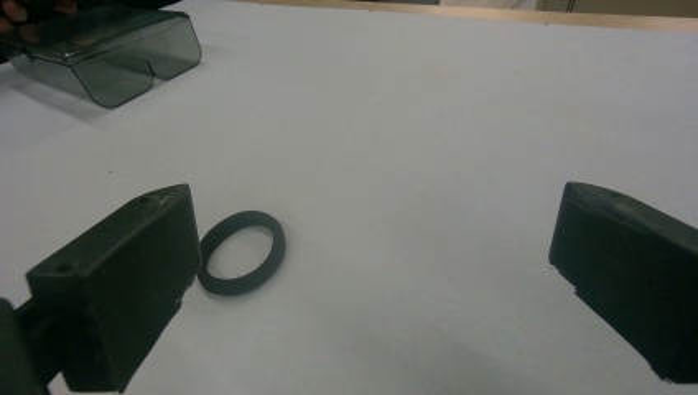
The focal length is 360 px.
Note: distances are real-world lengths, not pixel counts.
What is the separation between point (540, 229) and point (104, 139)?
0.31m

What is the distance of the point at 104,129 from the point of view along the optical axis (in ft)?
0.97

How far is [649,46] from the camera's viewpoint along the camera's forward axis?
0.912 ft

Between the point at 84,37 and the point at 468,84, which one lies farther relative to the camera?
the point at 84,37

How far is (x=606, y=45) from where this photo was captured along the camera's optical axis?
0.29 meters

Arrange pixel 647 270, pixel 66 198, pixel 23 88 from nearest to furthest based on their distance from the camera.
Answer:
pixel 647 270, pixel 66 198, pixel 23 88

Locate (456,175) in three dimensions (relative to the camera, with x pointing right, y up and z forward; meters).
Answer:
(0.060, 0.012, 0.198)

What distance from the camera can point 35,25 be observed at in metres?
0.37

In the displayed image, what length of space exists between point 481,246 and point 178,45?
344 mm

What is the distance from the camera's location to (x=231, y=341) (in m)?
0.14

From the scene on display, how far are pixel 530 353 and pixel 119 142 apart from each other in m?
0.30

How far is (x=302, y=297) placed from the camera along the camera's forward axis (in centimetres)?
15.3

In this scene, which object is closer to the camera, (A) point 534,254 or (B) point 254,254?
(A) point 534,254

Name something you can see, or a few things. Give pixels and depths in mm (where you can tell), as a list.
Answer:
- ring (241, 250)
- box (124, 78): 324 mm

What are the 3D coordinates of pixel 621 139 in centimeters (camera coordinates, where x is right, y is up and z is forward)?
(15.5, 3.3, 20.2)

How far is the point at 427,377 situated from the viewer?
0.402 ft

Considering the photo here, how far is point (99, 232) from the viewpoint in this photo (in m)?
0.06

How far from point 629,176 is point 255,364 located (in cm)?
19.7
